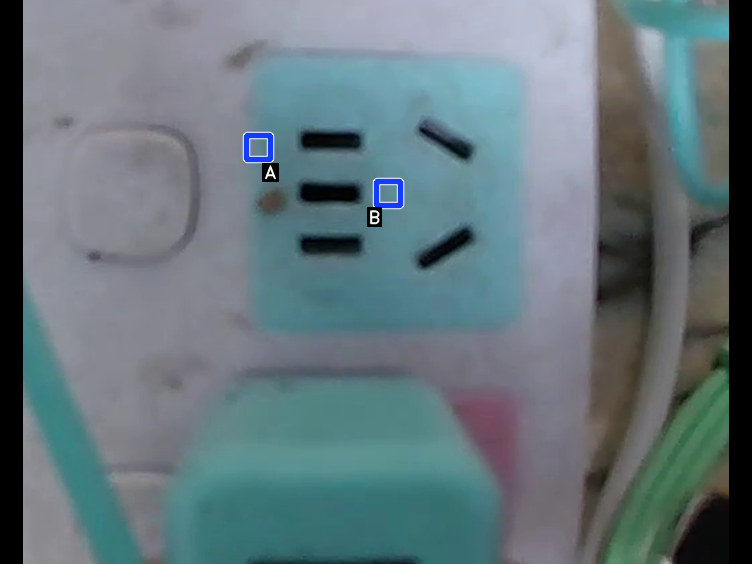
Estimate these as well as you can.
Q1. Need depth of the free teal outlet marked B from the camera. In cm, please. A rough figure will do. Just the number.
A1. 11

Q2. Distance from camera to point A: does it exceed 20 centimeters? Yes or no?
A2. no

